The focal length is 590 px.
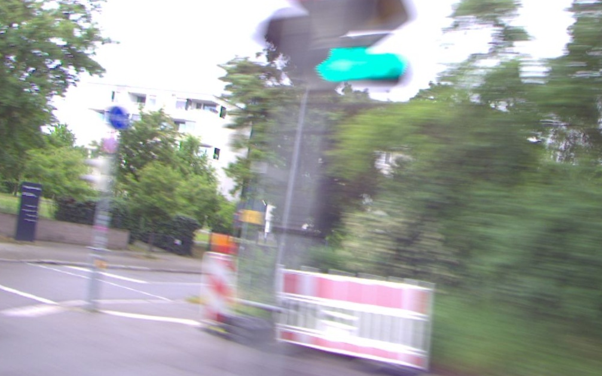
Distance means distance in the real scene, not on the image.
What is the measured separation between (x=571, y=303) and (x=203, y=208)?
33.7 metres

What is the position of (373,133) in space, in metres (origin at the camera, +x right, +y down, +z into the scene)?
(1.41, -1.01, 11.38)

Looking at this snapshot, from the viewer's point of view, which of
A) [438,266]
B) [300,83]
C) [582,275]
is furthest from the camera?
[438,266]

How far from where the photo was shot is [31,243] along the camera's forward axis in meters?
25.5

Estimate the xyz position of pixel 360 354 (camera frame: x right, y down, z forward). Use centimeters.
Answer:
(72, 193, 697)

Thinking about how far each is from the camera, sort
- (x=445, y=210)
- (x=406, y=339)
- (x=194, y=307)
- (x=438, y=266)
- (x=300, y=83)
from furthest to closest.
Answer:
(x=194, y=307) → (x=445, y=210) → (x=438, y=266) → (x=406, y=339) → (x=300, y=83)

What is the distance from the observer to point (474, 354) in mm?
6543

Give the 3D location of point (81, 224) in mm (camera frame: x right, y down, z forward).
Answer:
(-10022, 1711, 28871)

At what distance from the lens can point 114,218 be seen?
31.9 m

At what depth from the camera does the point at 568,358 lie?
6469 millimetres

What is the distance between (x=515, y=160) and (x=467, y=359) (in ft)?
13.2

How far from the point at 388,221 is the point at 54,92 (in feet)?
63.3

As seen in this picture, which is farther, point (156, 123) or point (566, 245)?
point (156, 123)

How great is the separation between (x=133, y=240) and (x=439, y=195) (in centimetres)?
2517

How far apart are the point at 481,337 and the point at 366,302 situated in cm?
148

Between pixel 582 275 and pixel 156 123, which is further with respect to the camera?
pixel 156 123

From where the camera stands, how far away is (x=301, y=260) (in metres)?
3.18

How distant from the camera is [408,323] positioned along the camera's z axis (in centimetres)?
732

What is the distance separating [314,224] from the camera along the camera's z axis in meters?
3.36

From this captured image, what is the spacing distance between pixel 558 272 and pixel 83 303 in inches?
383

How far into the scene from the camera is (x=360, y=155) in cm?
1178

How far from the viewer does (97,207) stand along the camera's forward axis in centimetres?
3256

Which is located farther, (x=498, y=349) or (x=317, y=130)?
(x=498, y=349)
